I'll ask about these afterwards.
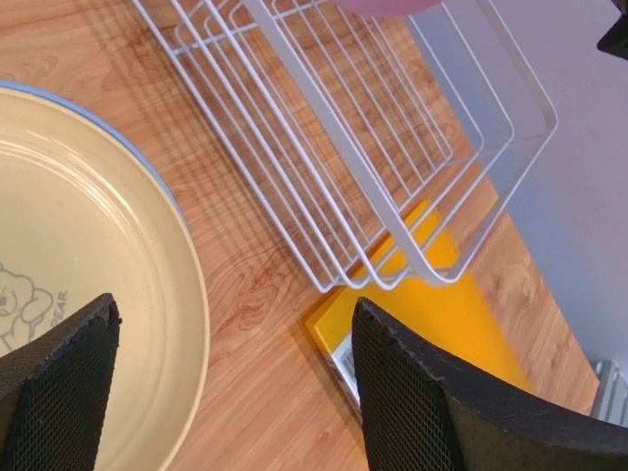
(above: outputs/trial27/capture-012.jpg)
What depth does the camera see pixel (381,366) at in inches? Looks like 4.7 in.
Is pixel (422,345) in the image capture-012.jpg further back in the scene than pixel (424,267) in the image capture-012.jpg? No
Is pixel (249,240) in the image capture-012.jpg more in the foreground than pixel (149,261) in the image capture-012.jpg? No
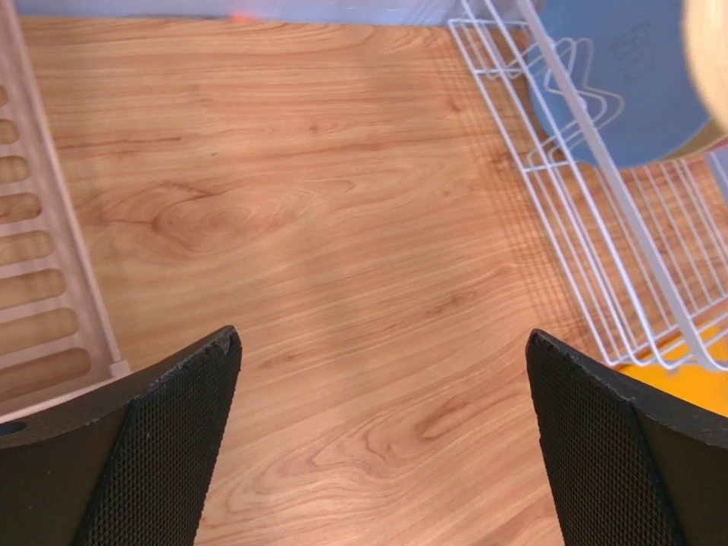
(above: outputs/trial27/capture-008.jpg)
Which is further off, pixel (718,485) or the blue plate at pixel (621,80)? The blue plate at pixel (621,80) is farther.
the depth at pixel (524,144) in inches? Roughly 19.3 in from the viewpoint.
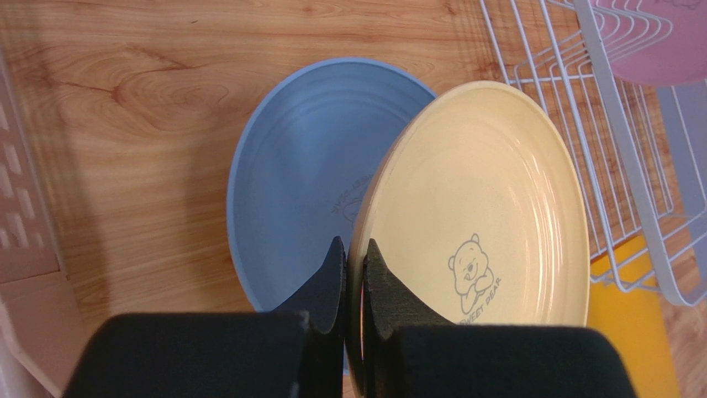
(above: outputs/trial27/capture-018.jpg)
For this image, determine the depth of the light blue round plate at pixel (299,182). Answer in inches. Somewhere near 9.2 in.
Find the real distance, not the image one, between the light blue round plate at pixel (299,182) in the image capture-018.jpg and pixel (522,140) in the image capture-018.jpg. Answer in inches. My estimate is 5.4 in.
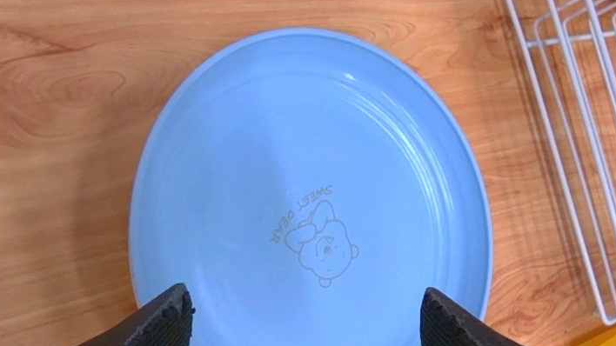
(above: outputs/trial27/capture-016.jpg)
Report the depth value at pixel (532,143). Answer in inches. Roughly 15.5 in from the viewpoint.
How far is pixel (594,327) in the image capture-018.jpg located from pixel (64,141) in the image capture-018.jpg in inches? Best guess: 19.0 in.
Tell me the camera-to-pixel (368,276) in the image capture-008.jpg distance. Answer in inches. I'd estimate 14.7 in.
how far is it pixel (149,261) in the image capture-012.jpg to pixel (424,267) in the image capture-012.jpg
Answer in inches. That's roughly 6.1 in.
